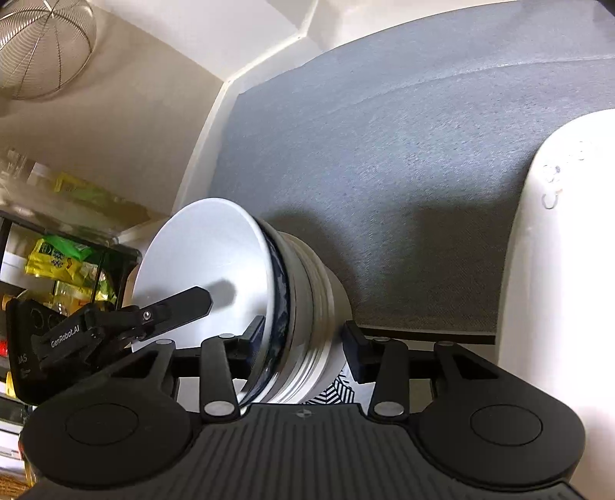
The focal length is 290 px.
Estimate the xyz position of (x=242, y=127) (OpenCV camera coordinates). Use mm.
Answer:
(-90, -175, 348)

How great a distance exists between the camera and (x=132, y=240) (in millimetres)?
442

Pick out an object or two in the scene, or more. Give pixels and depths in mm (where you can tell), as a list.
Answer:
- wire mesh strainer (42, 50)
- blue-patterned bowl (279, 304)
- white rounded appliance (557, 238): 95 mm

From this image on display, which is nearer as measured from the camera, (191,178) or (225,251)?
(225,251)

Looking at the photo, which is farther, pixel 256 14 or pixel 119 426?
pixel 256 14

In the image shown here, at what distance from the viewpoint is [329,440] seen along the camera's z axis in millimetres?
48

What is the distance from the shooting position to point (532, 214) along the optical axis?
103 mm

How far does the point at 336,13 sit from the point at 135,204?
0.381m

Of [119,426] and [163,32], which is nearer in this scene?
[119,426]

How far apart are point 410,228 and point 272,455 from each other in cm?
16.1

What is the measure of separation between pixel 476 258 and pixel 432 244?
0.097ft

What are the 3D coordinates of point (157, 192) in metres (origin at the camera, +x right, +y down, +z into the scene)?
(-0.179, -0.078, 0.299)

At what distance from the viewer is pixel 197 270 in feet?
0.591

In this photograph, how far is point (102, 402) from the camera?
0.049 metres

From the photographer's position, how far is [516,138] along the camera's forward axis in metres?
0.141

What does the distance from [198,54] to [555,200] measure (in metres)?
0.414

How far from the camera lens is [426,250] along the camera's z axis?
0.543ft

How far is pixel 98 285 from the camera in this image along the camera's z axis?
441mm
